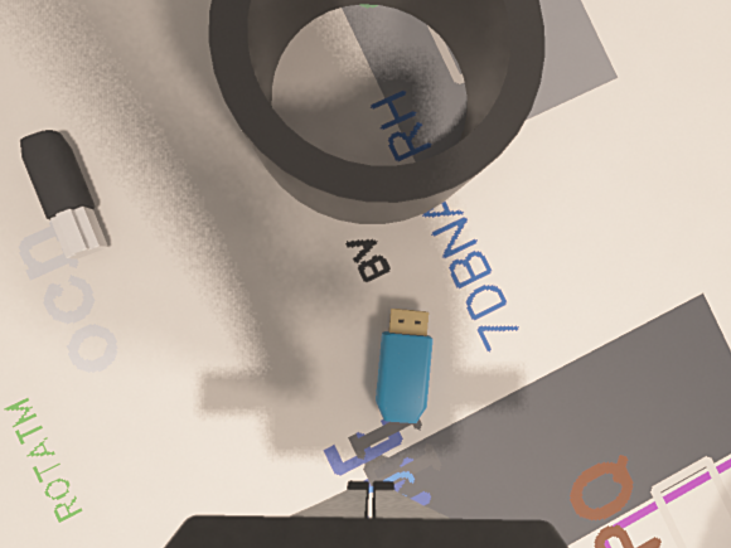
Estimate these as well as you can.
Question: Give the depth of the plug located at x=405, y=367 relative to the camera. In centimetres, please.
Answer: 17.1

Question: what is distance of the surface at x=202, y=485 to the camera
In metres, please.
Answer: 0.176

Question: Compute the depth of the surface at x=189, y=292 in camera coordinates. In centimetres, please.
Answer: 17.8

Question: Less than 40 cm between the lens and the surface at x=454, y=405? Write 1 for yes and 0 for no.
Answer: 1

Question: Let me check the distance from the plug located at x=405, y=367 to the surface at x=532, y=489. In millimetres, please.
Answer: 72

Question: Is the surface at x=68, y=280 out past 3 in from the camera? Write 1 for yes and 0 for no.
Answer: 1

